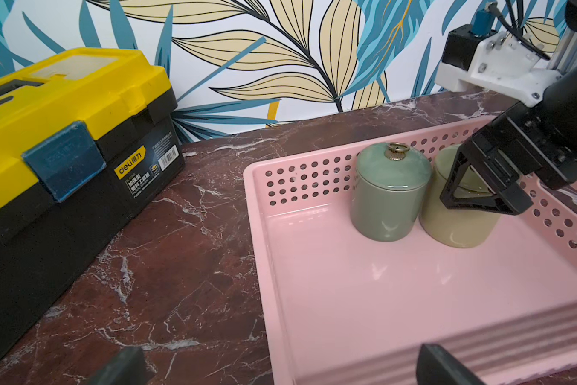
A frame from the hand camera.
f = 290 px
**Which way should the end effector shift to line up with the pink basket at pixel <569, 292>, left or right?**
right

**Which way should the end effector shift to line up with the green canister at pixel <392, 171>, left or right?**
right

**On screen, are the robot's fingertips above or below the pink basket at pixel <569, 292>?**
below

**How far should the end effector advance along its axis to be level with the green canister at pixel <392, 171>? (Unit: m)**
0.218 metres

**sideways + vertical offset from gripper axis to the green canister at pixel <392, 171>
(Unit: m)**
right by 0.119 metres, down by 0.029 metres

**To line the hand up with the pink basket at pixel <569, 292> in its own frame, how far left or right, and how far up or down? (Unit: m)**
right by 0.291 metres, down by 0.125 metres

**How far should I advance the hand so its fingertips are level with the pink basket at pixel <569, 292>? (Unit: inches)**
6.0 inches

